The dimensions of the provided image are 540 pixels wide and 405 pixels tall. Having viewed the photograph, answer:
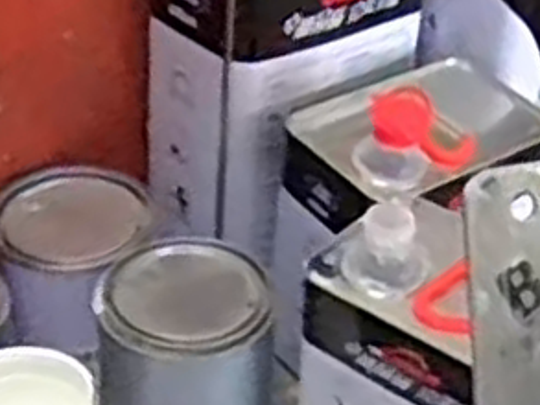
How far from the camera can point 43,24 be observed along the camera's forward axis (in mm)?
786

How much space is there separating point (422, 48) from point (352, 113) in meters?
0.12

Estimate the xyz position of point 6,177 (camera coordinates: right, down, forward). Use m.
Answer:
(-0.172, -0.016, 0.813)

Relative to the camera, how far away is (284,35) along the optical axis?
770 millimetres

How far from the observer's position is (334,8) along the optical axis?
0.79 meters

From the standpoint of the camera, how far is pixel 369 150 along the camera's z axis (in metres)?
0.75

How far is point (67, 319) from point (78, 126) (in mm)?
142

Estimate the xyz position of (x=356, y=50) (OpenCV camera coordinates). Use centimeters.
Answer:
(5.9, -10.2, 81.8)

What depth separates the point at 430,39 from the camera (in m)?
0.88

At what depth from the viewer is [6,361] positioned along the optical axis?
2.158ft

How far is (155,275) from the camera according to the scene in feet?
2.40

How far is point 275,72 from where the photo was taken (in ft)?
2.55

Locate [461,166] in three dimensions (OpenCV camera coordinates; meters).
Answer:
(0.123, -0.023, 0.772)

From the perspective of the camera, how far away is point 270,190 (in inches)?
31.83
